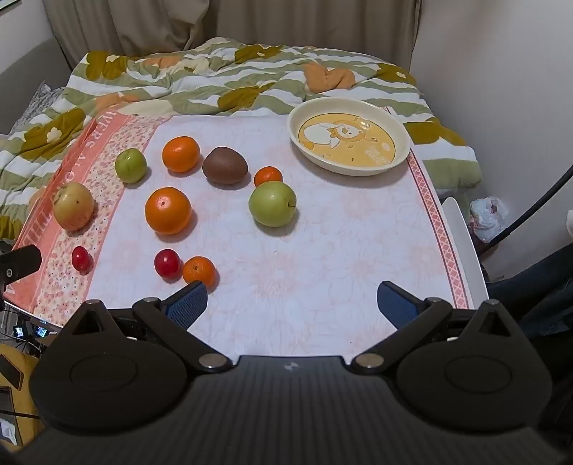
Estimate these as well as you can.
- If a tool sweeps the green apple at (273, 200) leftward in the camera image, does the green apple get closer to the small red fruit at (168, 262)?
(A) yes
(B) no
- A
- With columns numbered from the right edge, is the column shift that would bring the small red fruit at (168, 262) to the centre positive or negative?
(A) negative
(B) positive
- A
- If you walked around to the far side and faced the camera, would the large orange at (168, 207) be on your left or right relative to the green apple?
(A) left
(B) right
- B
